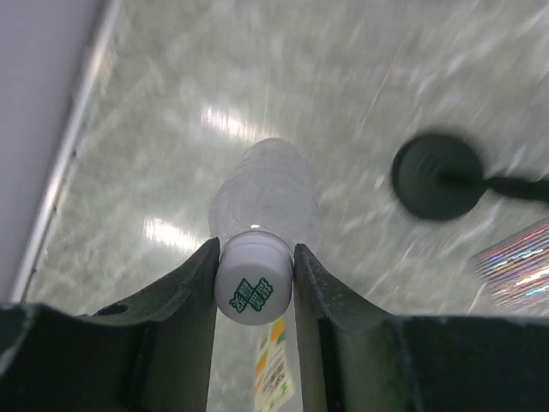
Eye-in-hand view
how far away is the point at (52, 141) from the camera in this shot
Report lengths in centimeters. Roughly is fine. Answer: Its depth is about 38 centimeters.
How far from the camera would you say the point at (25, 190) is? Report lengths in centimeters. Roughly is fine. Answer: Somewhere near 37 centimeters.
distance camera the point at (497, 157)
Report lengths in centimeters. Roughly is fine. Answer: Around 39 centimeters.
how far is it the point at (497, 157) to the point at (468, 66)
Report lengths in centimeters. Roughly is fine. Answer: It comes to 11 centimeters.
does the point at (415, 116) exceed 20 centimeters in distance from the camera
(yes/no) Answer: yes
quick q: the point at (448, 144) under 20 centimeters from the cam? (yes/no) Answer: no
